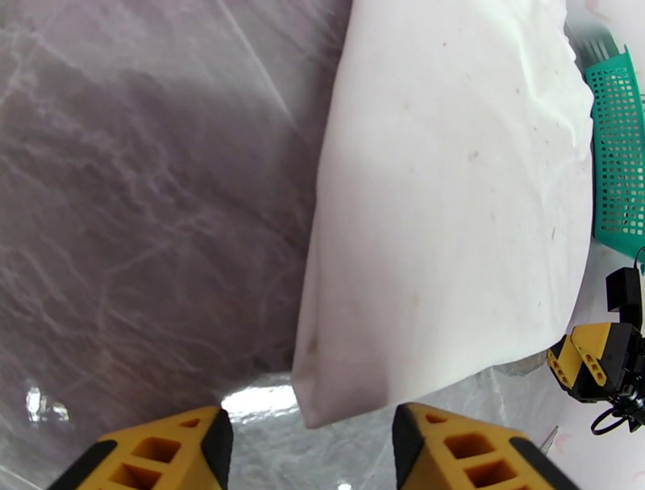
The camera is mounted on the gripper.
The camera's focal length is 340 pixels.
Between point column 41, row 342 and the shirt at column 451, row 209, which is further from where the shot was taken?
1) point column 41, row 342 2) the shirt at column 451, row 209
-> 2) the shirt at column 451, row 209
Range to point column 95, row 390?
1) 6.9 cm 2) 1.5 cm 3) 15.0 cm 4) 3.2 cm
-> 1) 6.9 cm
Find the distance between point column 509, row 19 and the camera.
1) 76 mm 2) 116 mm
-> 2) 116 mm
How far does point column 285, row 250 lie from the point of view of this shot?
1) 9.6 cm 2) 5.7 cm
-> 1) 9.6 cm
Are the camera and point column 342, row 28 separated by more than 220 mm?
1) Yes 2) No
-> 2) No
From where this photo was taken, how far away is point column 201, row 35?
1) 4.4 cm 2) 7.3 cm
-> 2) 7.3 cm
